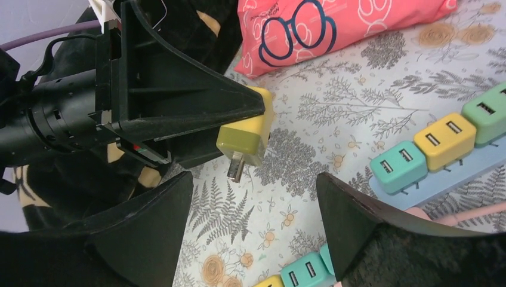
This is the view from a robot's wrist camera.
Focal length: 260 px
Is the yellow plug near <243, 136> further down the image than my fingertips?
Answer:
No.
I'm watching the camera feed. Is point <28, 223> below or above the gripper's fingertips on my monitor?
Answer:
Below.
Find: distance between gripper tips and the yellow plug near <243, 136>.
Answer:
2.7 centimetres.
